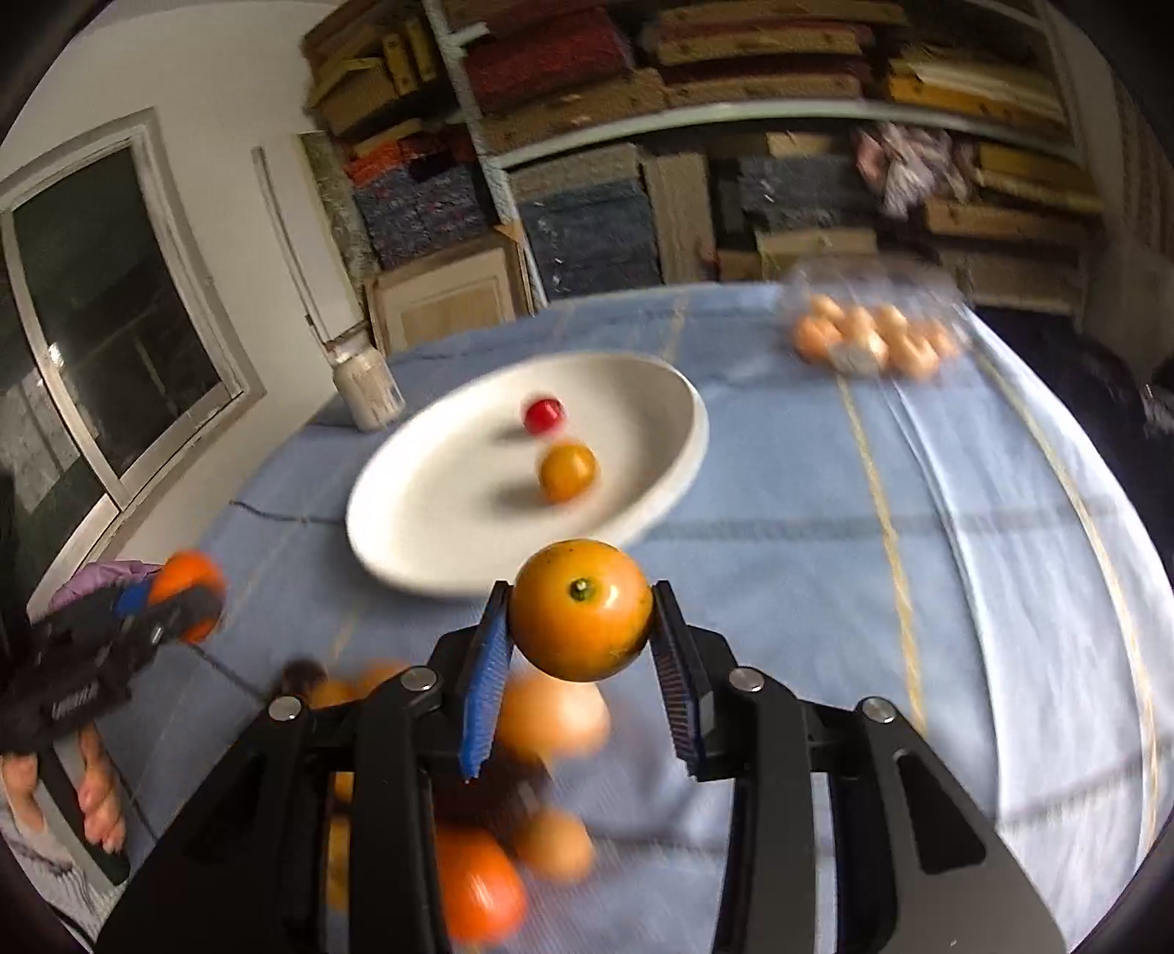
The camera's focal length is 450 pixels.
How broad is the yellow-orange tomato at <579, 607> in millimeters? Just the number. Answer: 34
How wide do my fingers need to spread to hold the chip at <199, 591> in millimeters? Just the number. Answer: Not in frame
